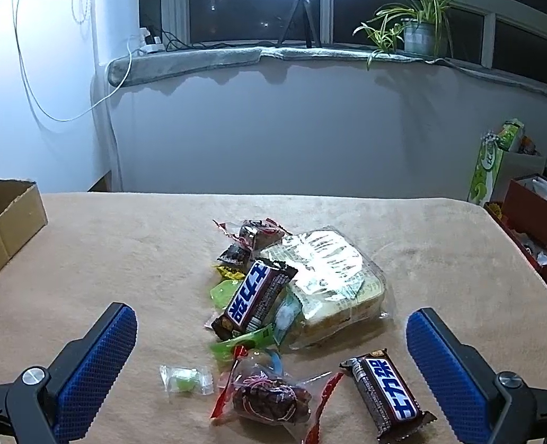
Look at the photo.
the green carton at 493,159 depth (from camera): 30.4 inches
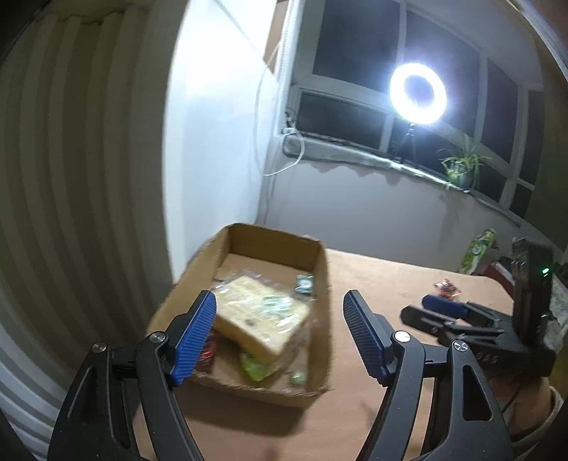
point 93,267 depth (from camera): 8.1 inches
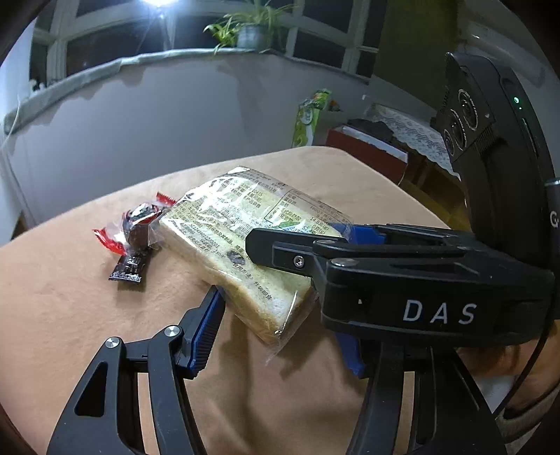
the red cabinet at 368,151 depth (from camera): 27.2 inches
